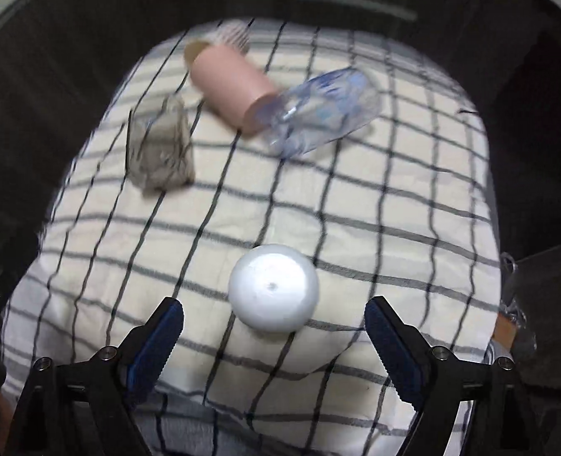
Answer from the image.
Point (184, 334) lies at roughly eight inches from the camera.
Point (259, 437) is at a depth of seven inches.
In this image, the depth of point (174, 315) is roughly four inches.
